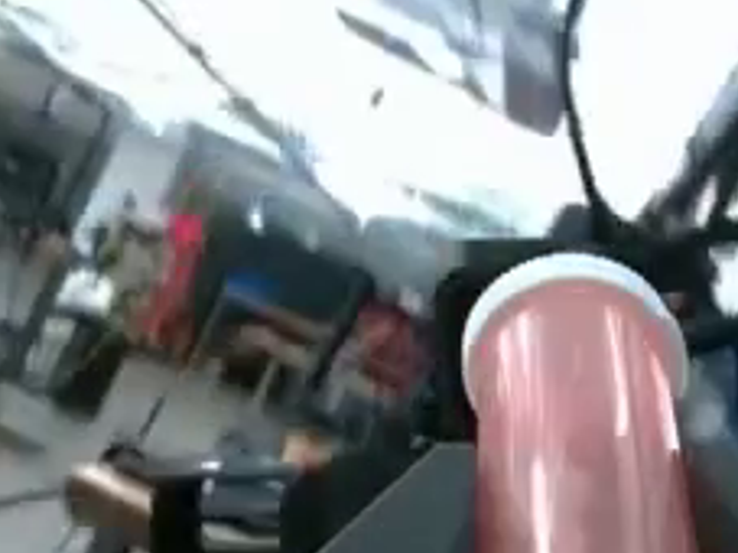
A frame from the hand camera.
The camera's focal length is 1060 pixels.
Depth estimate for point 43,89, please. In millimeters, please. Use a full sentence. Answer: Point 43,89 sits 5906mm from the camera.
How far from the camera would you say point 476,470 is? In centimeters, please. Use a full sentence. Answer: Point 476,470 has a depth from the camera of 9.8cm.
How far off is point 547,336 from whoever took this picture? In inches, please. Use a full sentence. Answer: The range from the camera to point 547,336 is 4.4in.
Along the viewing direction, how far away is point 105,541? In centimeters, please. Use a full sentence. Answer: The camera sees point 105,541 at a depth of 177.2cm.
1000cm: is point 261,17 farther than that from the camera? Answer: no
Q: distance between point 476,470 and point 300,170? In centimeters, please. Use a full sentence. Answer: The Euclidean distance from point 476,470 to point 300,170 measures 579.7cm.
